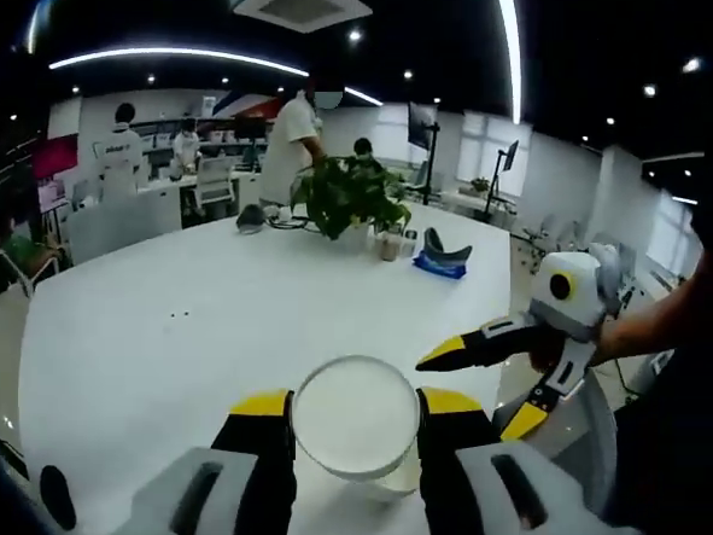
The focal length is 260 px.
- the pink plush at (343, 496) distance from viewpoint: no pink plush in this image
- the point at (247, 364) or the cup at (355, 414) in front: the cup at (355, 414)
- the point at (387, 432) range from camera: 0.081 metres
